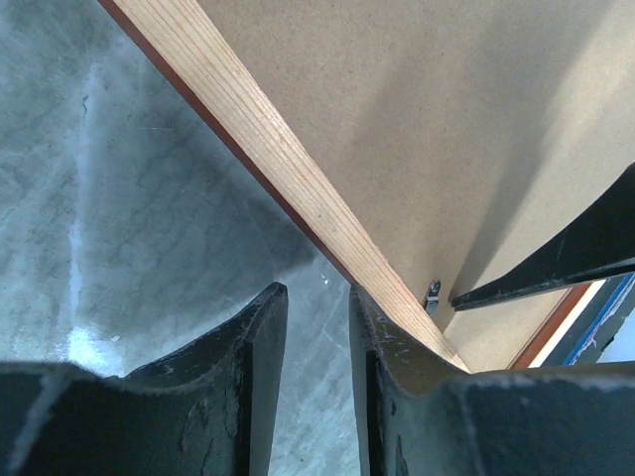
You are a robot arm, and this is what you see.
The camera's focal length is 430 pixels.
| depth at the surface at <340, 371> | 197 millimetres |
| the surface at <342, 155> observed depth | 143 millimetres |
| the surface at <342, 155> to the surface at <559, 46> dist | 121 millimetres |
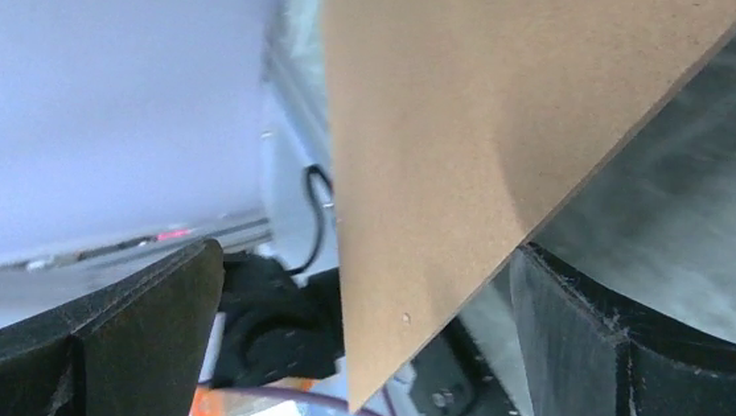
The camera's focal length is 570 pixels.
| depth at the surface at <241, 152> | 681 millimetres |
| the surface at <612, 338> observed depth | 81 millimetres |
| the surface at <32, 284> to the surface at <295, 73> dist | 306 millimetres |
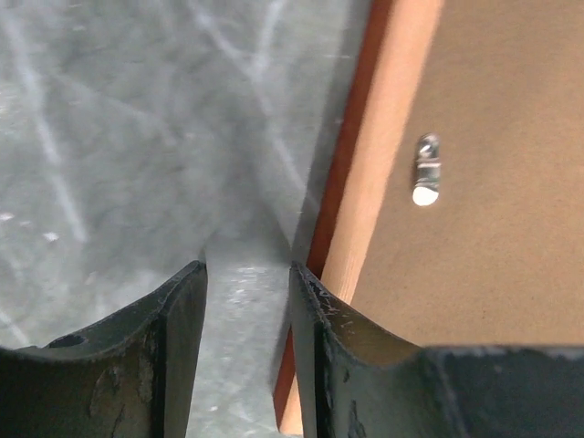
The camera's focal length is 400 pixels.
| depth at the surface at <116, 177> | 131 millimetres |
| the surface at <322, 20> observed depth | 126 millimetres |
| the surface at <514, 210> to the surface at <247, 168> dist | 107 millimetres |
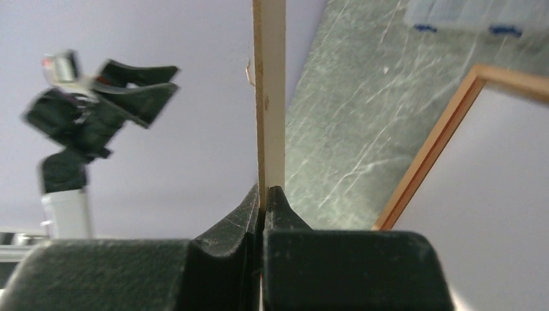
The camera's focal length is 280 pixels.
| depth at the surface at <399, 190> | 429 millimetres |
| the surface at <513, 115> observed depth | 329 millimetres |
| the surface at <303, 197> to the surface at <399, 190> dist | 291 millimetres |
